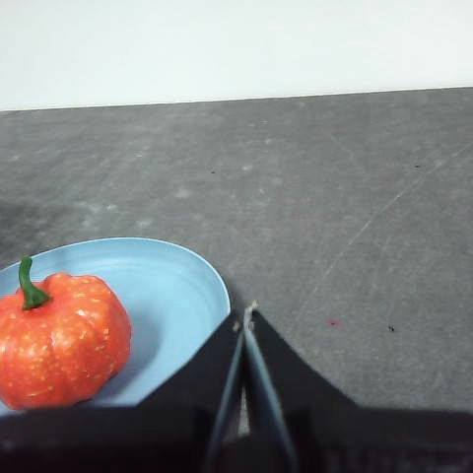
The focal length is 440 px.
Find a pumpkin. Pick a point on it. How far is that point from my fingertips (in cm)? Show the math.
Where the fingertips would meet: pixel (244, 321), depth ≈ 13.4 cm
Pumpkin: pixel (54, 339), depth ≈ 23.1 cm
Forward = object depth - fingertip depth = 23.1 - 13.4 = 9.7 cm
Right of the fingertips ≈ -9.8 cm
Down from the fingertips ≈ 2.8 cm
Distance = √(forward² + right² + down²) = √(9.7² + (-9.8)² + 2.8²) = 14.1 cm
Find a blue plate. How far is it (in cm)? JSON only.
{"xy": [177, 286], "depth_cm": 33.1}
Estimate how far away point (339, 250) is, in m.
0.362
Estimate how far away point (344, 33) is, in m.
0.671
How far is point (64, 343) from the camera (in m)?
0.231
